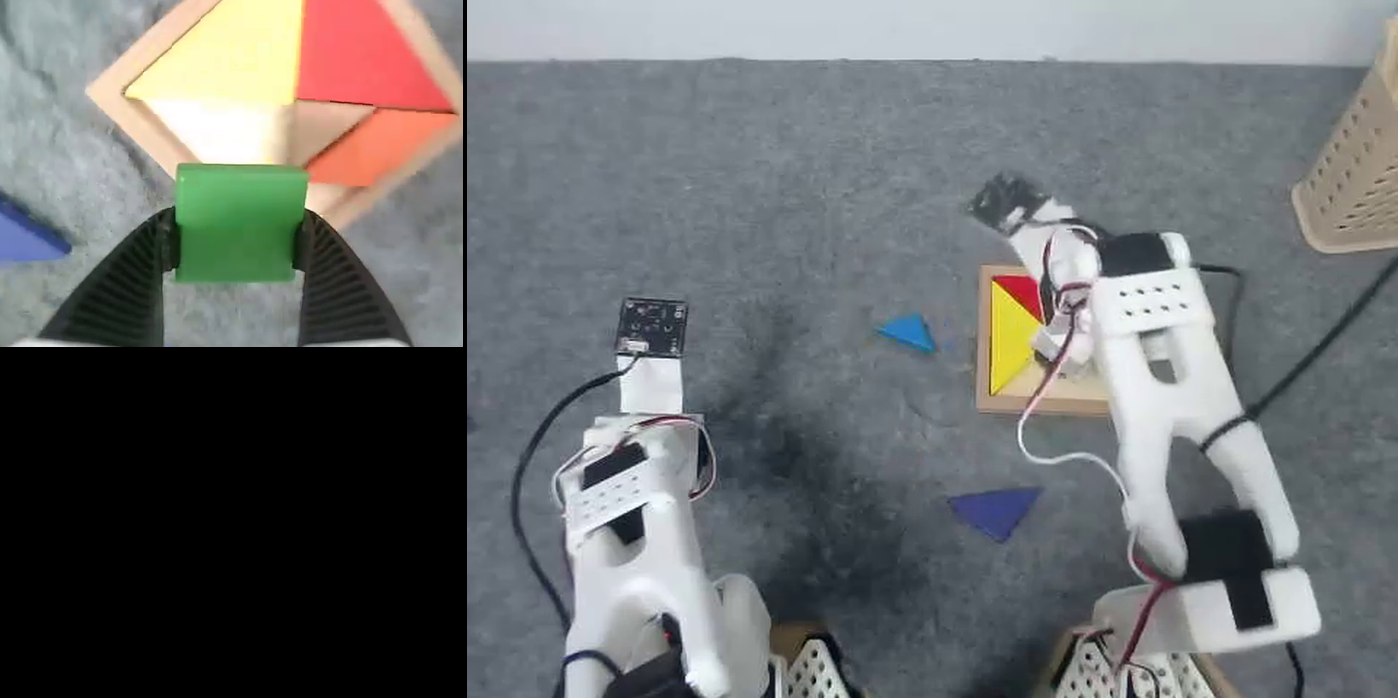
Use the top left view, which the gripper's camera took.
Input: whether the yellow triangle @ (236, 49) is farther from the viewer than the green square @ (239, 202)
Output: yes
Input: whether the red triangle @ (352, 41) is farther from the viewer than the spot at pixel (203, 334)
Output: no
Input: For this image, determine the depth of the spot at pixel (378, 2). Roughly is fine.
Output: about 6 in
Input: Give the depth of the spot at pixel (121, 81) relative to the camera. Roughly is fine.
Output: about 6 in
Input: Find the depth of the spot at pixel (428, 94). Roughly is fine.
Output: about 7 in
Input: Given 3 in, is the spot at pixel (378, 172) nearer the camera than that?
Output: no
